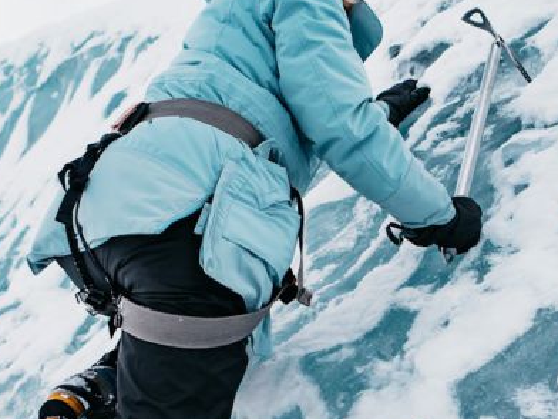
### In this image, is the climbing harness narrower than 6 inches? Answer yes or no.
No.

### I'm curious how wide the light blue jacket is. A rough figure will do. Reply in plain English.
Edge to edge, the light blue jacket spans 19 inches.

### Which is the more distant of the ice axe and the light blue jacket? Reply in plain English.
For the ice axe versus the light blue jacket, the deeper object is the ice axe.

